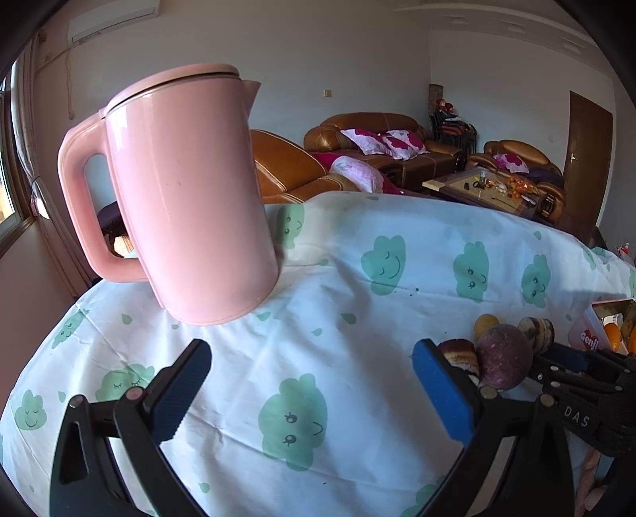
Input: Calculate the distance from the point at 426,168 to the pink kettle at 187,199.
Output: 2603 mm
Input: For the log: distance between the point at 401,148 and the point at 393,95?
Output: 1362 mm
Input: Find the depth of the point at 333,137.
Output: 2110 mm
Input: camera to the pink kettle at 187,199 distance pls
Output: 150 mm
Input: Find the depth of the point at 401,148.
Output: 2197 mm
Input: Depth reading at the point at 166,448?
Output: 113 mm
